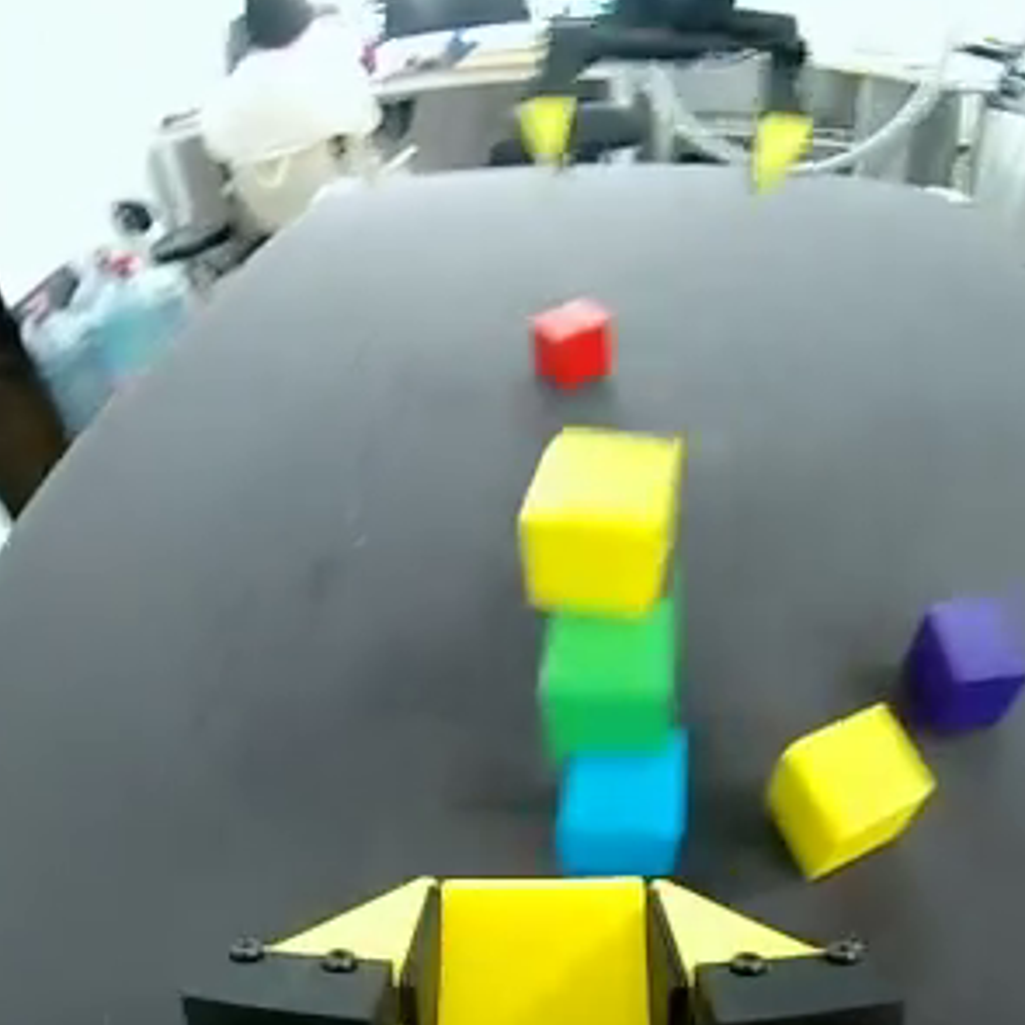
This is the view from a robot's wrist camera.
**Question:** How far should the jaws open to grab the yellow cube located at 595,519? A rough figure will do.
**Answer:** approx. 3 cm

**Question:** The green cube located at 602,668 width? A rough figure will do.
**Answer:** approx. 3 cm

